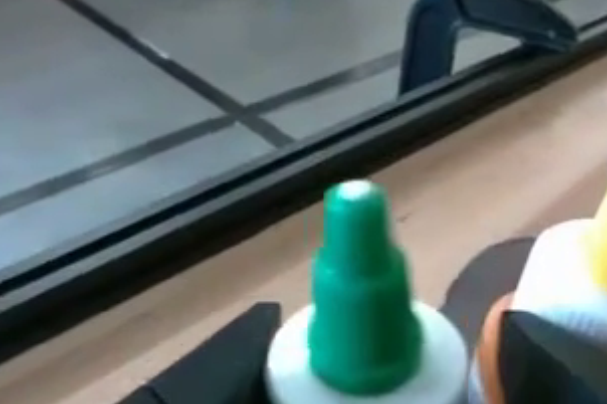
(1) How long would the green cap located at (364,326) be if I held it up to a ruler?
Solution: I'd guess 2.6 cm.
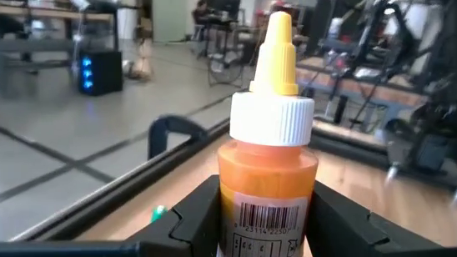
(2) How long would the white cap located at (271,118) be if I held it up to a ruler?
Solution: I'd guess 2.6 cm.
